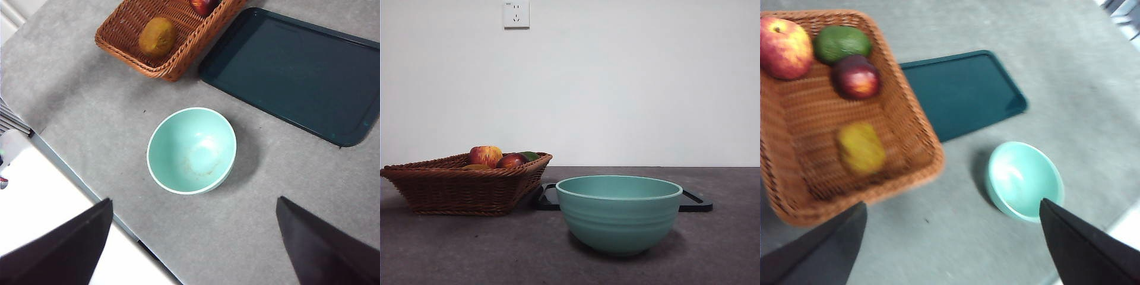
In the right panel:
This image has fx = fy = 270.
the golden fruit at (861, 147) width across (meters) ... 0.049
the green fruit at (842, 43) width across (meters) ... 0.049
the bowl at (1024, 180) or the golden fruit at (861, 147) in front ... golden fruit
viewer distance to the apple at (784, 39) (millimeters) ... 335
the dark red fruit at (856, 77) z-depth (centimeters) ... 36.6
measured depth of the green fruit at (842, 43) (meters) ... 0.386
